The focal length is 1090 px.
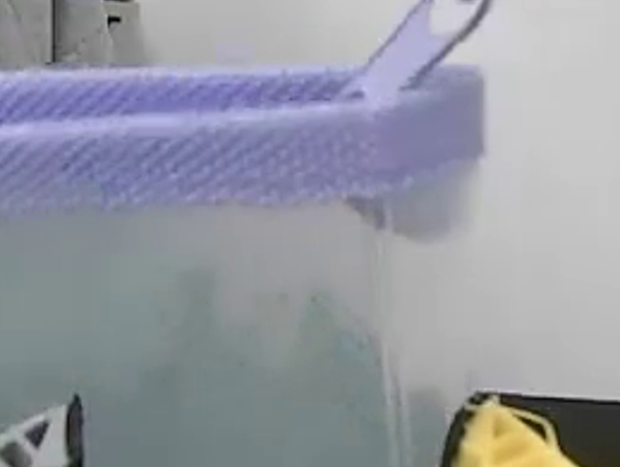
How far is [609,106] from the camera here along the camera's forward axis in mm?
1267

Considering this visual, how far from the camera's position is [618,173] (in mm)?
1245

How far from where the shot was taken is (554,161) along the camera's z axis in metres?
1.36

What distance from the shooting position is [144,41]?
7.566ft

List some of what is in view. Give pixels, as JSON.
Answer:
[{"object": "purple zip band", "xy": [37, 123]}]
